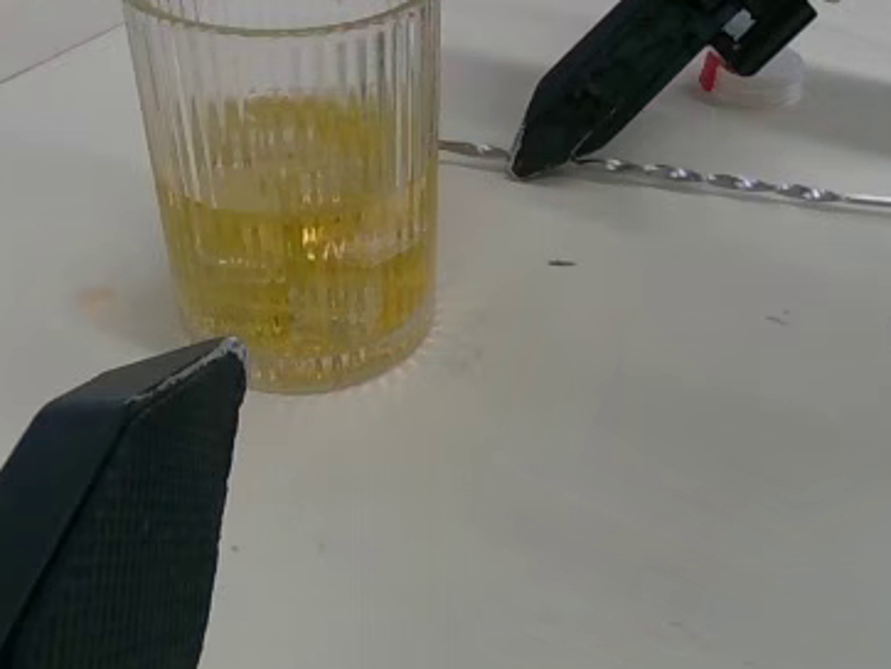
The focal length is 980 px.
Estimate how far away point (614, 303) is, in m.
0.275
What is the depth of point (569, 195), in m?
0.318
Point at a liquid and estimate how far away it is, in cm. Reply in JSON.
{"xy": [301, 254], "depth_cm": 22.3}
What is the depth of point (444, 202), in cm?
31.1
